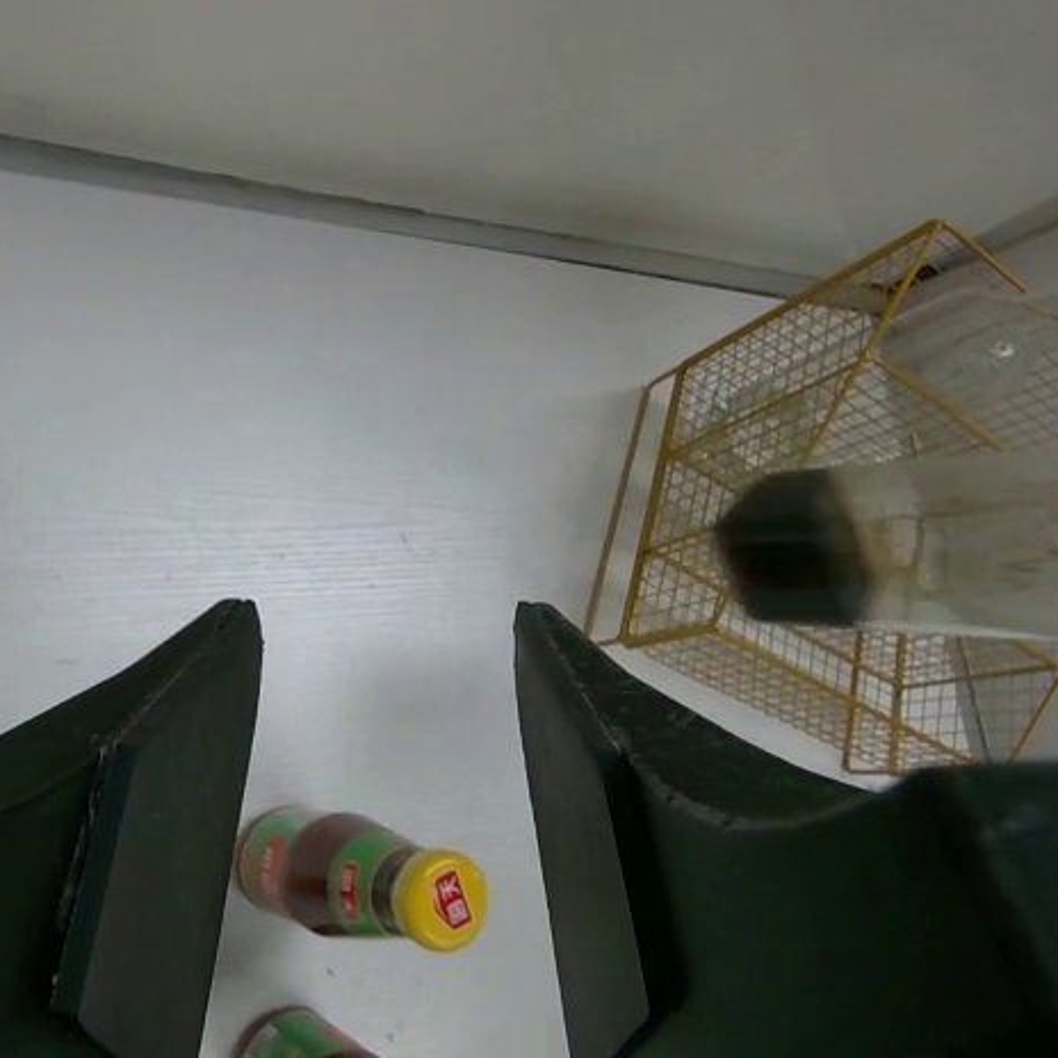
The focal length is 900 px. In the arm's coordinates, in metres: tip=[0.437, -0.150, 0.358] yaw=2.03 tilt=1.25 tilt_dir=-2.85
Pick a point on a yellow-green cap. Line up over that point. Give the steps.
Yellow-green cap: at (443, 885)
Where the gripper would land: (104, 753)
Offset right in the picture ~ 0.092 m
Offset up in the picture ~ -0.053 m
Picture right, in the arm's axes = (cos(yaw), sin(yaw)) = (cos(2.03), sin(2.03)) = (-0.443, 0.896)
Picture up, in the arm's axes = (-sin(yaw), cos(yaw)) = (-0.896, -0.443)
Move = offset right * picture right + offset up * picture up = 0.092 * (-0.443, 0.896) + (-0.053) * (-0.896, -0.443) = (0.007, 0.106) m
Goal = tip + move = (0.437, -0.150) + (0.007, 0.106) = (0.444, -0.044) m
Distance to move = sqrt(0.007**2 + 0.106**2) = 0.106 m
Already lined up (within 0.02 m)? 0.106 >= 0.02, so no
